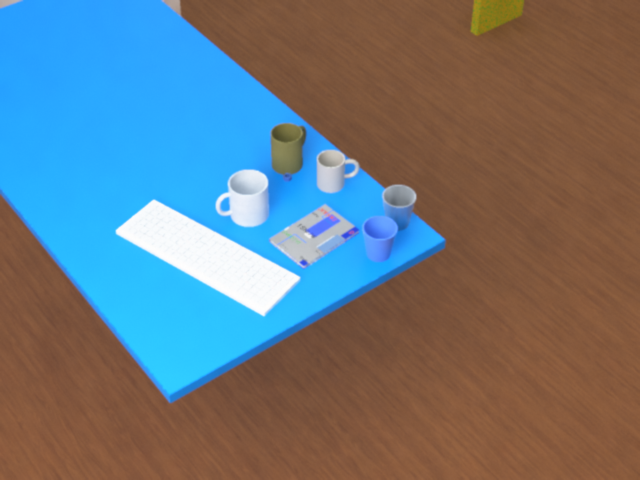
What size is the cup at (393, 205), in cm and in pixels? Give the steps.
Actual size ≈ 6.6 cm
Endpoints: (383, 203), (411, 210)
Size in pixels = √((411 − 383)² + (210 − 203)²) = 29 px
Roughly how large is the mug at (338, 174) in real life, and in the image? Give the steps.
Actual size ≈ 9.4 cm
Endpoints: (338, 151), (338, 190)
Size in pixels = 190 − 151 = 39 px
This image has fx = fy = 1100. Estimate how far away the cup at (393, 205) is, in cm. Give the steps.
Distance = focal length × actual size / size in pixels = 1100 × 6.6 / 29 = 250.3 cm
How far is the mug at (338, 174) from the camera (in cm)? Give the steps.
Distance = focal length × actual size / size in pixels = 1100 × 9.4 / 39 = 265.1 cm
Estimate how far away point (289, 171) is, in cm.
270.0
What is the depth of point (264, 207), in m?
2.560
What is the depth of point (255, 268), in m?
2.457
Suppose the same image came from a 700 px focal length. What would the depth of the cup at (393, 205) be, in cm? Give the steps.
Distance = focal length × actual size / size in pixels = 700 × 6.6 / 29 = 159.3 cm
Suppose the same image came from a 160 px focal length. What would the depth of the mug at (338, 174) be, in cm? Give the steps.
Distance = focal length × actual size / size in pixels = 160 × 9.4 / 39 = 38.6 cm
